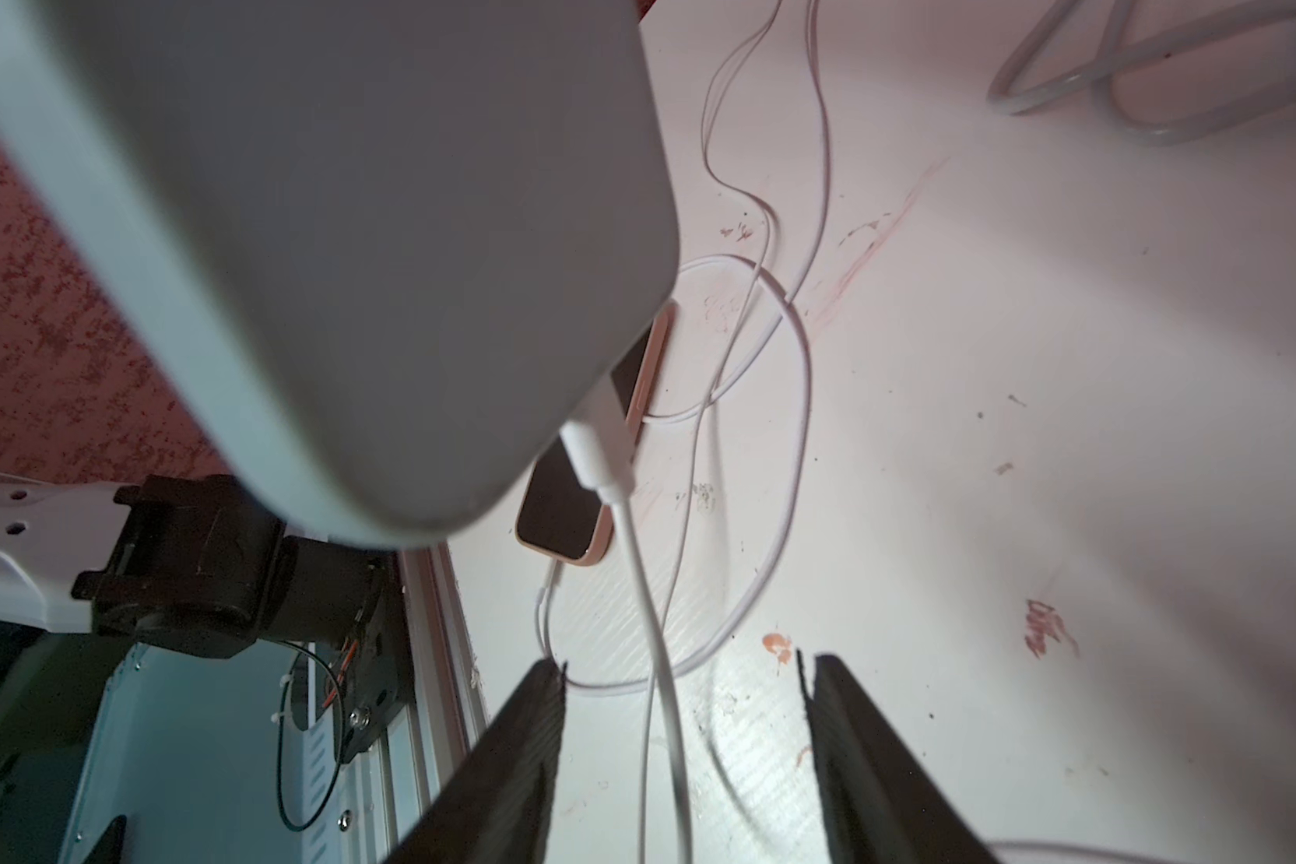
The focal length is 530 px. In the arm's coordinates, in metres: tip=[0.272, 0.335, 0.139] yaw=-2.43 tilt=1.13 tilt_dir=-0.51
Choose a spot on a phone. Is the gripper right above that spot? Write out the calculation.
Phone: pixel (560, 518)
Where the gripper would land: (888, 713)
Error right in the picture ~ -0.162 m
Error up in the picture ~ 0.091 m
Picture right, in the arm's axes = (cos(yaw), sin(yaw)) = (cos(-2.43), sin(-2.43)) = (-0.757, -0.653)
Picture up, in the arm's axes = (-sin(yaw), cos(yaw)) = (0.653, -0.757)
Move = error right * picture right + error up * picture up = -0.162 * (-0.757, -0.653) + 0.091 * (0.653, -0.757) = (0.182, 0.037) m
New position = tip + move = (0.272, 0.335) + (0.182, 0.037) = (0.454, 0.372) m
Length of the move = sqrt(0.182**2 + 0.037**2) = 0.186 m
Lined up (within 0.02 m)? 0.186 >= 0.02, so no
